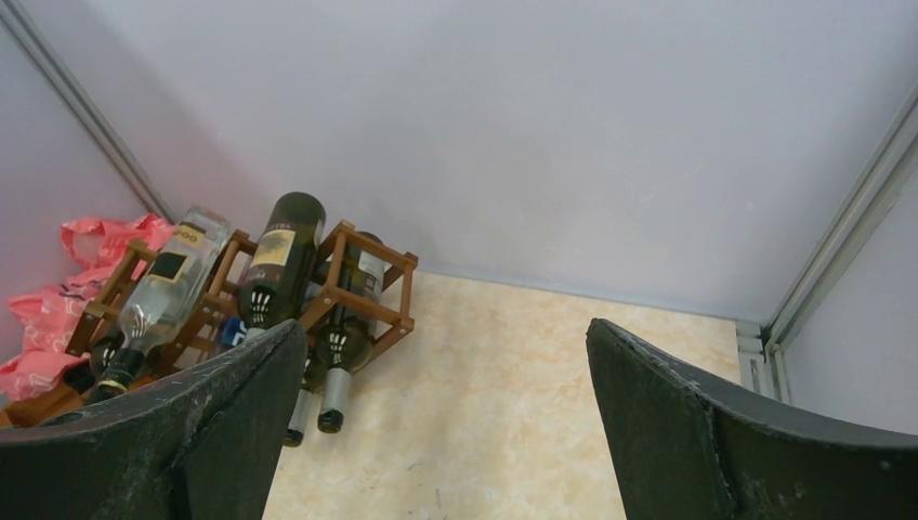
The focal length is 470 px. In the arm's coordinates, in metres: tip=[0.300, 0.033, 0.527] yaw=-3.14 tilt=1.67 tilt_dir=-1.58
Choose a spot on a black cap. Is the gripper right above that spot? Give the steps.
Black cap: at (329, 417)
Where the gripper would land: below the image
Error right in the image ~ -0.172 m
Error up in the image ~ 0.163 m
Image right, in the arm's axes = (cos(yaw), sin(yaw)) = (cos(-3.14), sin(-3.14)) = (-1.000, -0.002)
Image up, in the arm's axes = (-sin(yaw), cos(yaw)) = (0.002, -1.000)
Move = error right * image right + error up * image up = -0.172 * (-1.000, -0.002) + 0.163 * (0.002, -1.000) = (0.172, -0.163) m
Goal = tip + move = (0.300, 0.033) + (0.172, -0.163) = (0.472, -0.130) m
Distance to move = sqrt(0.172**2 + (-0.163)**2) = 0.237 m
Lined up (within 0.02 m)? 0.237 >= 0.02, so no
